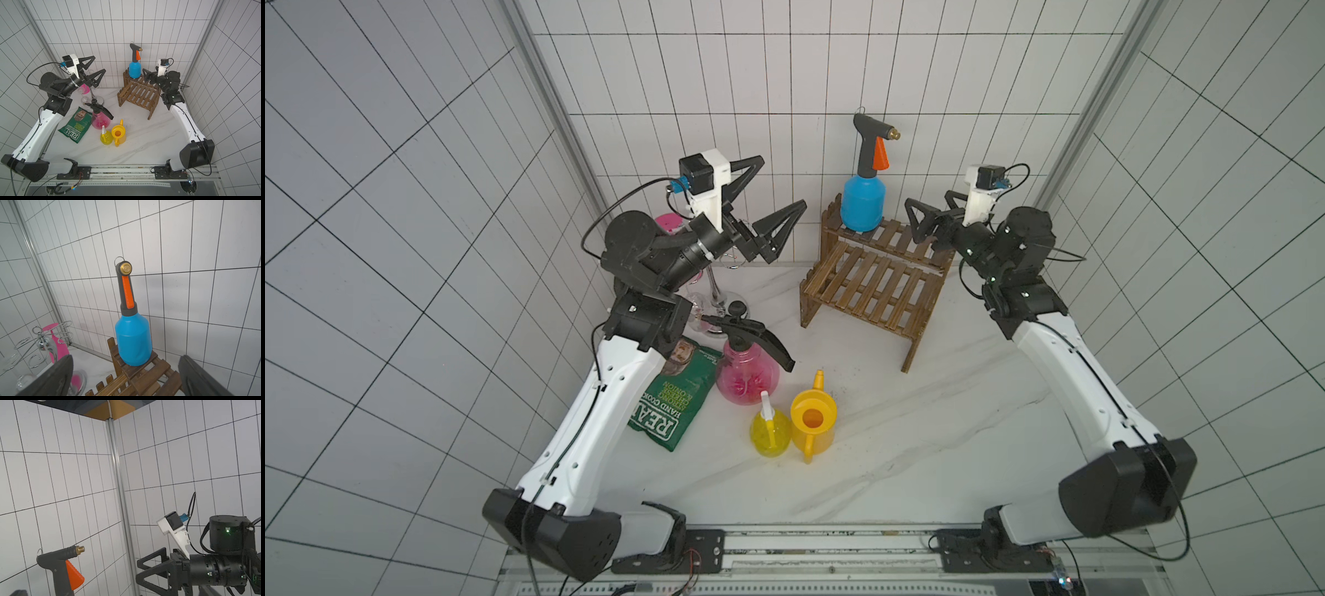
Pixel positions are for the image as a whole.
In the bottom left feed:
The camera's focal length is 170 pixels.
I want to know how far the spot at (85, 492) is from the camera.
A) 464mm
B) 668mm
B
Say which is nearer to the lens: the spot at (19, 416) or the spot at (216, 500).
A) the spot at (19, 416)
B) the spot at (216, 500)
A
The spot at (19, 416) to the spot at (88, 542), how far?
A) 692mm
B) 313mm
C) 465mm
C
What's the distance from my viewpoint to the spot at (197, 451)?
A) 1452mm
B) 676mm
B
Which is further off, the spot at (88, 542) or the spot at (117, 521)?
A) the spot at (117, 521)
B) the spot at (88, 542)
A
From this vantage point, how far off is the spot at (216, 531)?
A) 737mm
B) 339mm
B
Distance from the spot at (216, 500) to the spot at (117, 521)?
A) 219mm
B) 410mm
C) 117mm
D) 62mm
B
